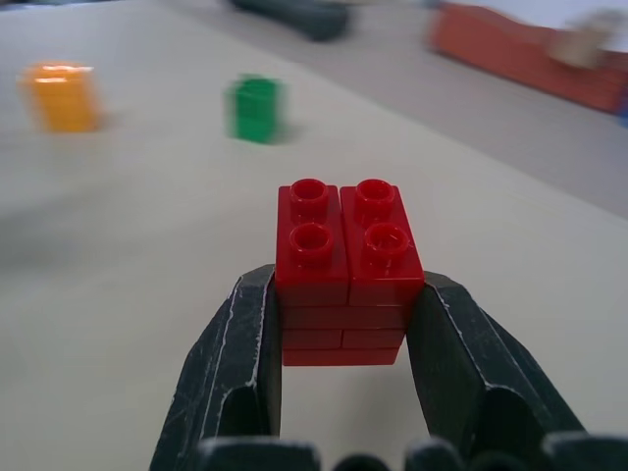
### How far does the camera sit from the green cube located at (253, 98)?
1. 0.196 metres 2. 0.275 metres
2.

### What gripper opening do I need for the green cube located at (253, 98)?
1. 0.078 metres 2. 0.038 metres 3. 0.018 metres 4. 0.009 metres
2.

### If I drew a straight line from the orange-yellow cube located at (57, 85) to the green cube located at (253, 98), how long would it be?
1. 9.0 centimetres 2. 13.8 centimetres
2.

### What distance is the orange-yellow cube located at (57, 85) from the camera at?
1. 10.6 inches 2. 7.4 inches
1.

